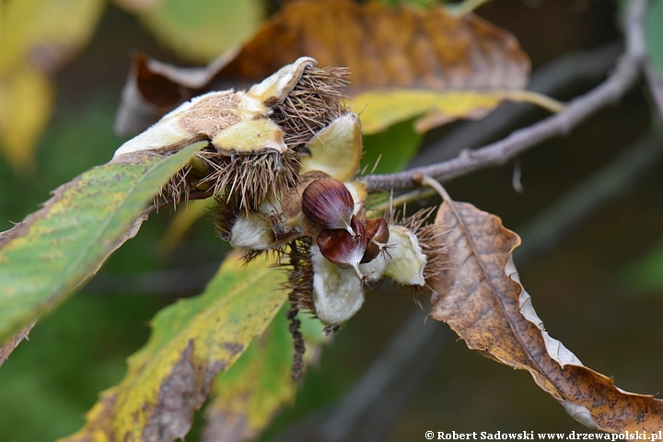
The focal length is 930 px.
depth of the point at (252, 205) - 321 mm
Euclidean distance the brown chestnut nut at (344, 245) to the chestnut cluster at (295, 187) - 28 mm
the spiny chestnut husk at (248, 134) z-depth - 308 mm
the brown chestnut nut at (344, 245) distance from viewpoint - 318 mm
camera range to the chestnut cluster at (295, 187) - 326 mm
